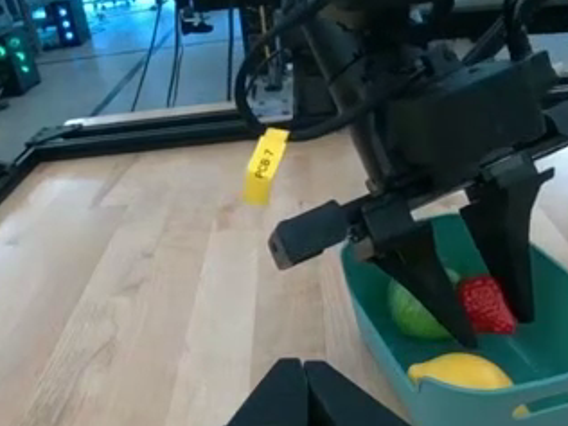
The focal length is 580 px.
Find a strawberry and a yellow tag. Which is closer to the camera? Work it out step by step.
Strawberry: at (488, 302), depth ≈ 30.5 cm
Yellow tag: at (263, 162), depth ≈ 26.6 cm
Depths: 26.6 < 30.5
Closer to the camera: yellow tag
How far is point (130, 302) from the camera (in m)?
0.446
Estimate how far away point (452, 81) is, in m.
0.251
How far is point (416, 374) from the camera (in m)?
0.286
